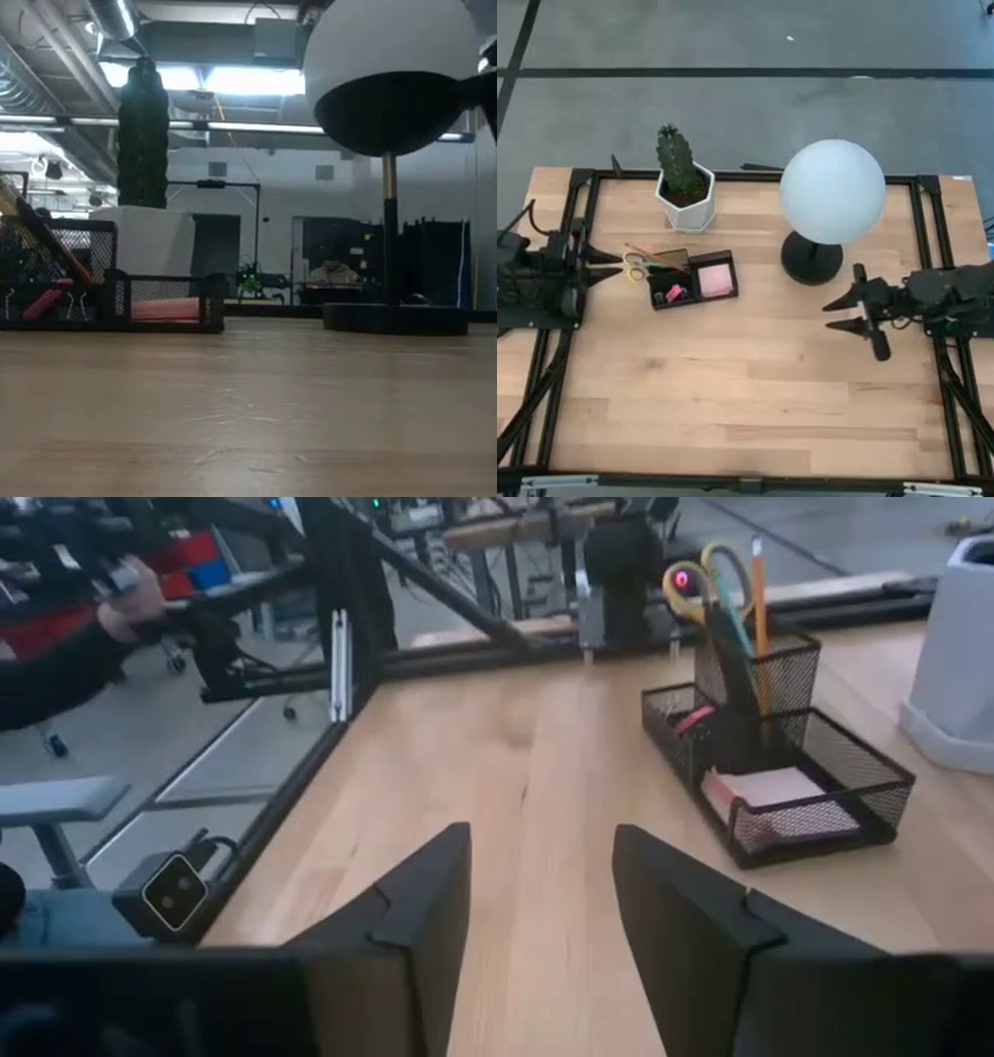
I need to move sideways to line up with the organizer at pixel <865, 785>, and the move is 0.234 m right.
Measured along the approach axis, the fingertips are short of the organizer at pixel <865, 785> by 0.211 m.
